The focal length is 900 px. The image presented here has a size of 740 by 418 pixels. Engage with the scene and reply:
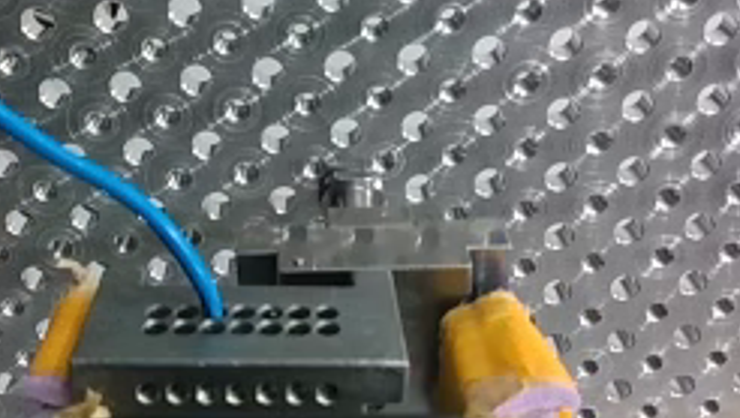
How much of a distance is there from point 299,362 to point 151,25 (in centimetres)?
12.2

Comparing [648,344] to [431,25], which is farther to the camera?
[648,344]

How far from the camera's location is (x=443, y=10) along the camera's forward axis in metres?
0.244

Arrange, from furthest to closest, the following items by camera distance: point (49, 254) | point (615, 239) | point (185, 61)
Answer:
1. point (615, 239)
2. point (49, 254)
3. point (185, 61)

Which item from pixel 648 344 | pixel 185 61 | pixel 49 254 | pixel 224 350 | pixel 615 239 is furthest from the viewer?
pixel 648 344

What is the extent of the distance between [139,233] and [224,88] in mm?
54

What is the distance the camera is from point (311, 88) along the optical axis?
0.251 m

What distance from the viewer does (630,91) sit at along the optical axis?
262mm

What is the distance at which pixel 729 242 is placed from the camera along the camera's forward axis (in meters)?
0.290

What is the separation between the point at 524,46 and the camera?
251mm

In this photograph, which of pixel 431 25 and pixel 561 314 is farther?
pixel 561 314

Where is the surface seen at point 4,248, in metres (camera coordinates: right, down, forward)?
(-0.109, 0.012, 0.263)

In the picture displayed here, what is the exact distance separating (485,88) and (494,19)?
0.065 feet

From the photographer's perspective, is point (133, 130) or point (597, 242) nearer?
point (133, 130)

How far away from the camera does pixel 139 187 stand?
0.262m

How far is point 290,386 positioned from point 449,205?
128 millimetres

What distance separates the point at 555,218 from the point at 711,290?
0.059 meters

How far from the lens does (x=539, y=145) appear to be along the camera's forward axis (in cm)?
26.8

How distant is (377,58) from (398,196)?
0.146 feet

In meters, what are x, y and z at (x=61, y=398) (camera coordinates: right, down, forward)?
(-0.054, 0.033, 0.156)

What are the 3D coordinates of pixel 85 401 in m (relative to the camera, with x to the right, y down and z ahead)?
(-0.050, 0.034, 0.156)

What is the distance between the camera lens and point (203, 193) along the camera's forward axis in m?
0.263

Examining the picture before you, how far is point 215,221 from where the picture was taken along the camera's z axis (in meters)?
0.270
